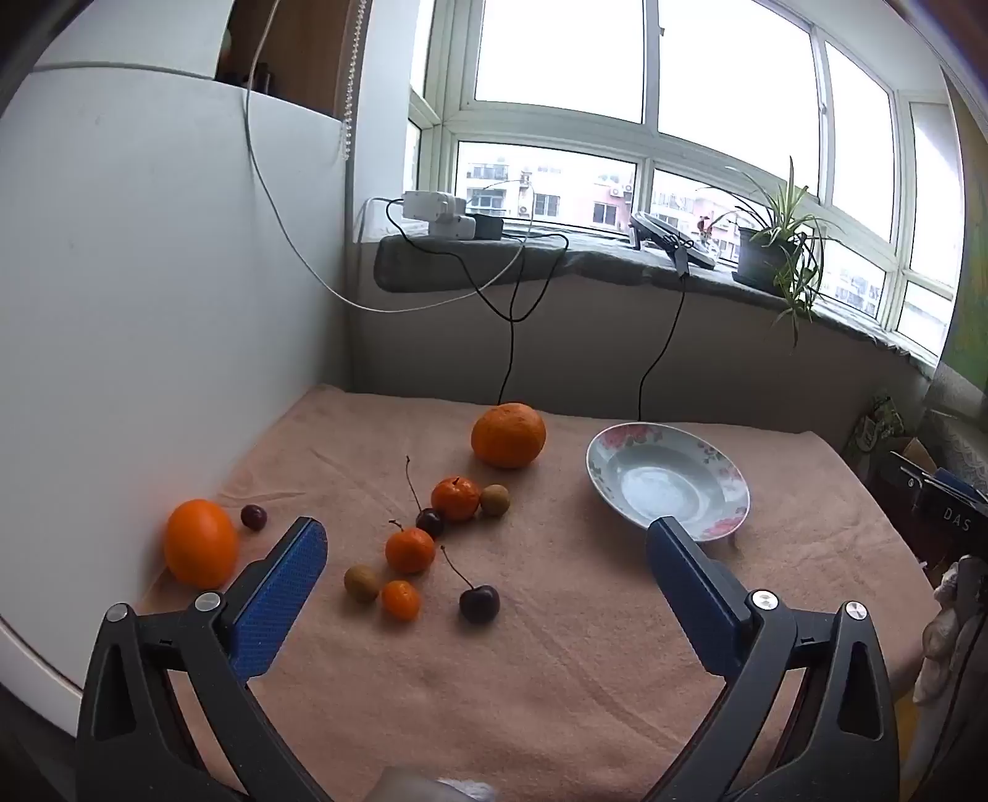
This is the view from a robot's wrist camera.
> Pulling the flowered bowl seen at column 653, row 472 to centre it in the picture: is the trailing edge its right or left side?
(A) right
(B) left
A
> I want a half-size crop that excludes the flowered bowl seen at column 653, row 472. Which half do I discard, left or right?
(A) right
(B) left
A
